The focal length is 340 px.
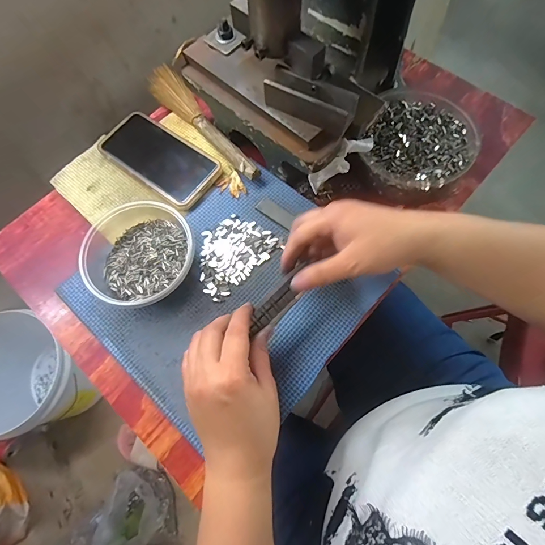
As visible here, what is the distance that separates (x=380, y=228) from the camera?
273 millimetres

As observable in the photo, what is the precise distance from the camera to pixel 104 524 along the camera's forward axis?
0.77 m

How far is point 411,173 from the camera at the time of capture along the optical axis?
384 millimetres

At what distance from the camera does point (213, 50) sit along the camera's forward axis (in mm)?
390

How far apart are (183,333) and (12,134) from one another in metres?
0.46

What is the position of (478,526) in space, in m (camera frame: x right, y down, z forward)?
(0.109, 0.134, 0.178)

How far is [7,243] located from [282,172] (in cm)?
34.9

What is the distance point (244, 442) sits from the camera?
0.25 m

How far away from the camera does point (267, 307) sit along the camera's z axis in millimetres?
309

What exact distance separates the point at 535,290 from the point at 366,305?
0.15 metres

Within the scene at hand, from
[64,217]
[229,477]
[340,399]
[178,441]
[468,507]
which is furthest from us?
[340,399]

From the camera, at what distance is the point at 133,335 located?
14.18 inches

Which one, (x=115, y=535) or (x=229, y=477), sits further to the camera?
(x=115, y=535)

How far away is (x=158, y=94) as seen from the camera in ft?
1.55

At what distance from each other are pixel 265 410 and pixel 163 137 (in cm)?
35.7

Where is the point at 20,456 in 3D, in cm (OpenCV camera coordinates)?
(-62.2, 45.3, 83.1)

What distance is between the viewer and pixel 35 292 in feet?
1.29

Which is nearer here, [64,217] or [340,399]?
[64,217]

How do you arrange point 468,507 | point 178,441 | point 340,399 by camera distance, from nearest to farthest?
point 468,507 < point 178,441 < point 340,399

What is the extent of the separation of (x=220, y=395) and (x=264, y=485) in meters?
0.08

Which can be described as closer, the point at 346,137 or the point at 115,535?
the point at 346,137

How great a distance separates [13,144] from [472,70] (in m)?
1.65

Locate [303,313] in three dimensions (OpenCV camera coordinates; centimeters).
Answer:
(3.3, 4.3, 35.7)
